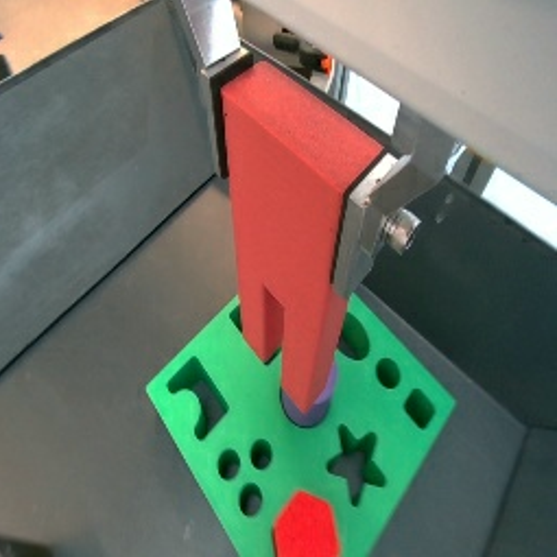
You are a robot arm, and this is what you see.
does the camera sit more than 7.2 inches from the surface at (75, 162)
Answer yes or no.
yes
The surface at (20, 151) and the surface at (311, 267): which of them is farther from the lens? Reply in plain English.
In terms of distance to the camera, between the surface at (20, 151) and the surface at (311, 267) the larger belongs to the surface at (20, 151).
please estimate depth for the surface at (291, 407)
No need to be exact. Reply in plain English.
As far as I can tell, the surface at (291, 407) is 13 inches from the camera.
